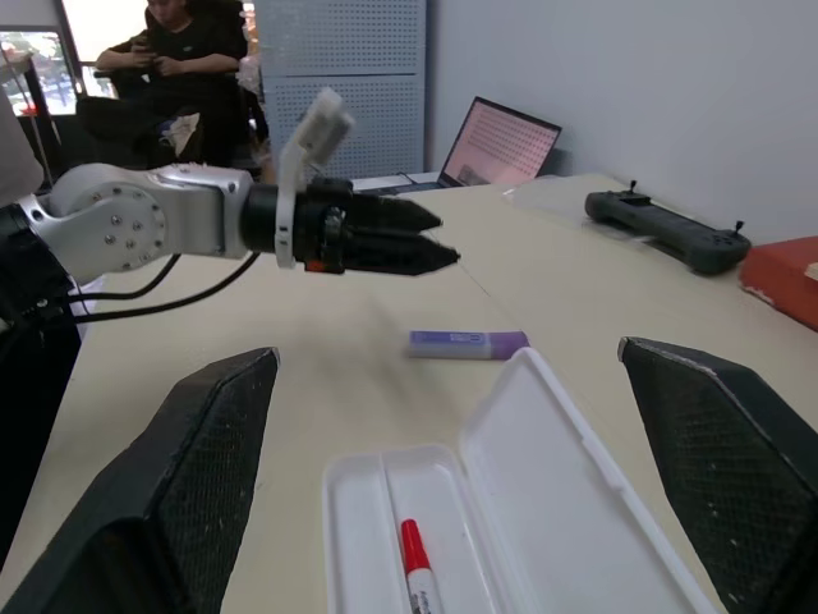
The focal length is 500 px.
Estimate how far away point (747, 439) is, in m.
0.065
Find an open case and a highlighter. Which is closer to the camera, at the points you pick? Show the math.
Open case: at (511, 513), depth ≈ 27.3 cm
Highlighter: at (467, 343), depth ≈ 43.6 cm
Compare the depths: 27.3 < 43.6
Closer: open case
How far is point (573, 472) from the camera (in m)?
0.241
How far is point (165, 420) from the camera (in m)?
0.068
